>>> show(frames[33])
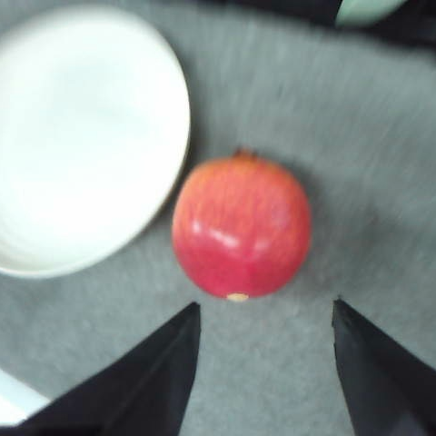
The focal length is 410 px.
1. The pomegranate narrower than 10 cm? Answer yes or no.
yes
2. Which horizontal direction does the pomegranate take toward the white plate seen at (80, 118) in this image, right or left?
left
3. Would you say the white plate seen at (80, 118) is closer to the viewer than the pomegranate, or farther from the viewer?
farther
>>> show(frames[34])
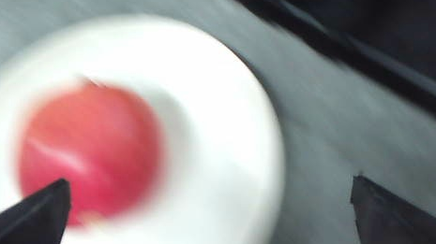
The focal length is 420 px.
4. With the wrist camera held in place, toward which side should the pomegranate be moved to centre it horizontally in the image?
right
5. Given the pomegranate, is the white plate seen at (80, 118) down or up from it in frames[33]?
up
